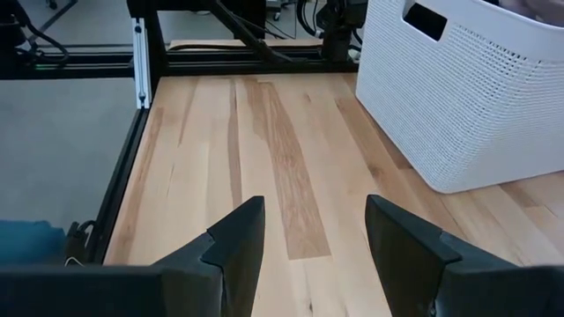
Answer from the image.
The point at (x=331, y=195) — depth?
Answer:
The point at (x=331, y=195) sits about 37.1 cm away.
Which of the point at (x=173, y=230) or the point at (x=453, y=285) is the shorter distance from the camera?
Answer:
The point at (x=453, y=285) is the nearer one.
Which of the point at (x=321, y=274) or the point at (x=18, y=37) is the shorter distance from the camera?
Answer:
The point at (x=321, y=274), by the look of it.
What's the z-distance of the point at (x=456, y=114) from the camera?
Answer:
Around 31.4 cm.
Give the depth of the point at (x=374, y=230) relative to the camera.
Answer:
About 9.4 cm.
